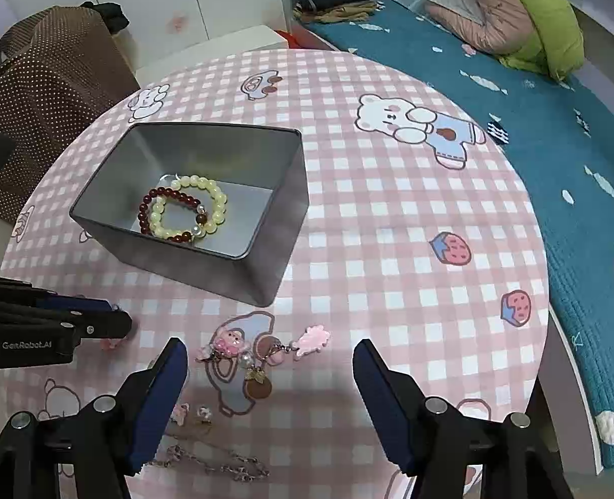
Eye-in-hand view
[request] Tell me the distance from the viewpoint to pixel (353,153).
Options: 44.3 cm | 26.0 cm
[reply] 26.0 cm
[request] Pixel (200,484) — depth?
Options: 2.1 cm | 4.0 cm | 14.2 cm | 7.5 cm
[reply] 14.2 cm
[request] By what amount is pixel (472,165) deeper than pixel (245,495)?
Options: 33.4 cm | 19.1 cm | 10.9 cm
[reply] 10.9 cm
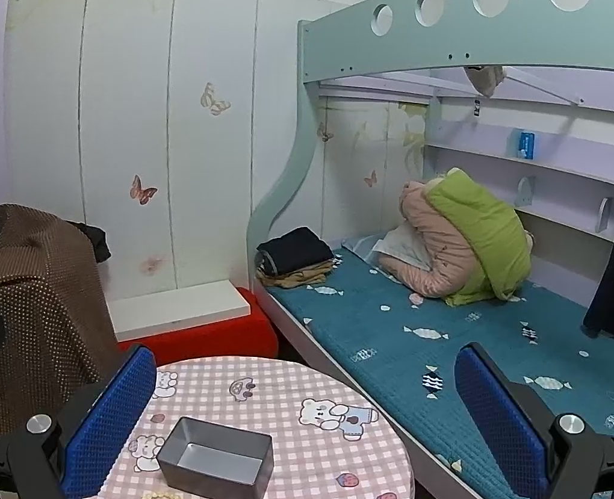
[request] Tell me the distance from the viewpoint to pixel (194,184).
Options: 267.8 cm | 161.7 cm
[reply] 161.7 cm
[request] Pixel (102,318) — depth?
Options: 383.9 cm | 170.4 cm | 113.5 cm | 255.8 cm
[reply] 113.5 cm
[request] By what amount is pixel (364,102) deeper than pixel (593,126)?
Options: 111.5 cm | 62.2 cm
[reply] 62.2 cm
